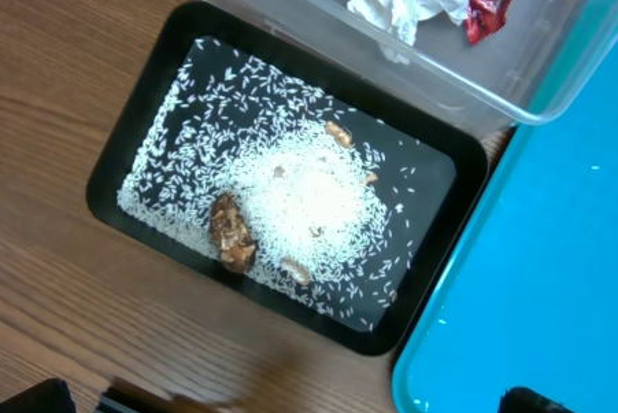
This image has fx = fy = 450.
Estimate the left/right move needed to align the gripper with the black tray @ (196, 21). It's 7.3 centimetres left.
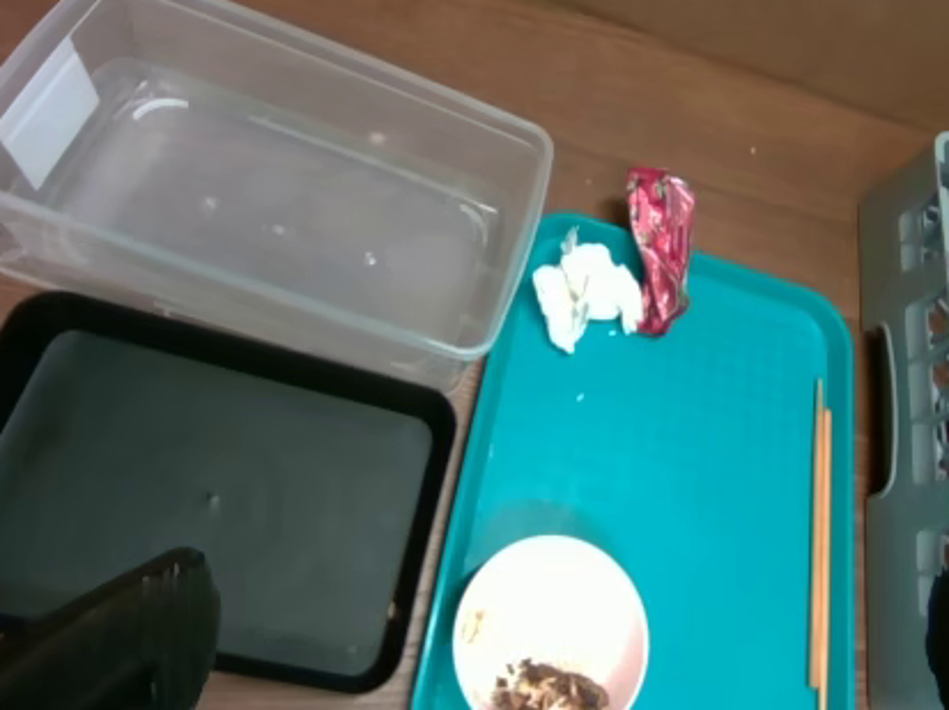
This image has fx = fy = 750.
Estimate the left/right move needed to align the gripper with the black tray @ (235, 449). It's 21.7 centimetres left.
